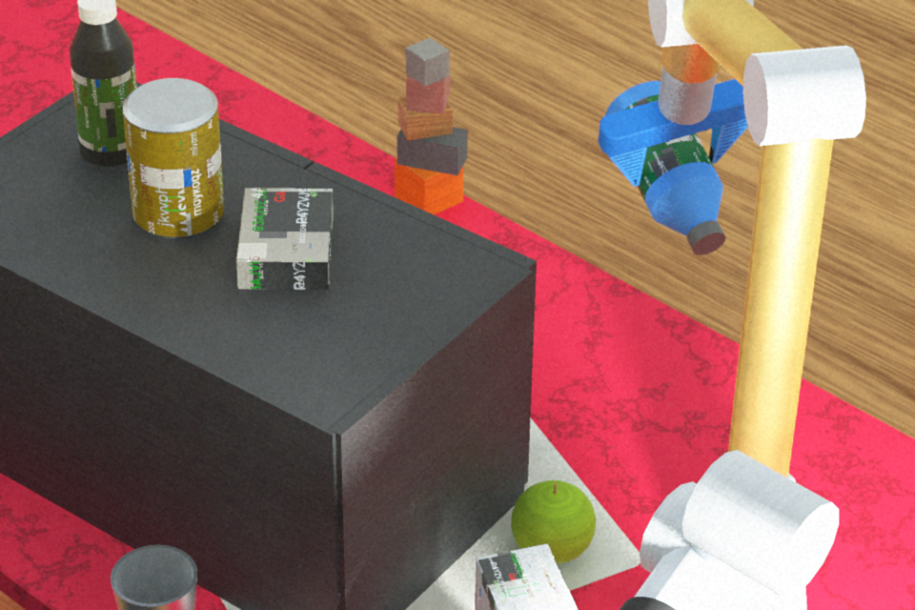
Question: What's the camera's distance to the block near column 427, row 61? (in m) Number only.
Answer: 2.24

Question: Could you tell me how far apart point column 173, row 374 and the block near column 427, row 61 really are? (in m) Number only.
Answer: 0.55

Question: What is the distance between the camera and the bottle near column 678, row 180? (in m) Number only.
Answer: 1.99

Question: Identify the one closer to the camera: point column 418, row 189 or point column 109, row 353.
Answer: point column 109, row 353

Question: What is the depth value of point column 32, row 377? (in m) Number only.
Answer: 1.94

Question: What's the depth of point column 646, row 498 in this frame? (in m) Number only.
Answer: 2.03

